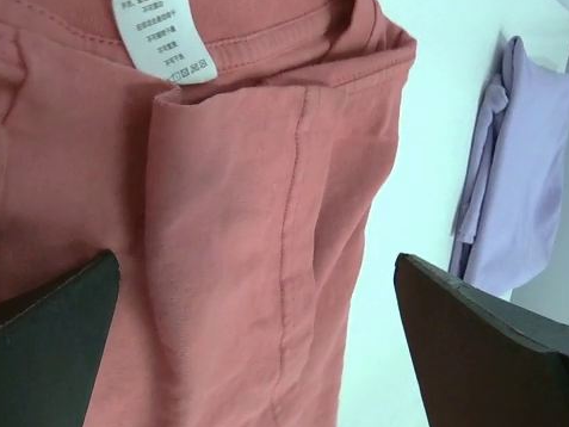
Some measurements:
whats closer to the camera the white care label or the spot at (x=148, y=388)
Tell me briefly. Answer null if you can't see it. -> The white care label is nearer.
The spot at (x=252, y=326) to the spot at (x=286, y=113), how far? Round it. Tell me briefly. -> Roughly 9 cm.
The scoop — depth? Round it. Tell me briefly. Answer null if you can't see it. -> null
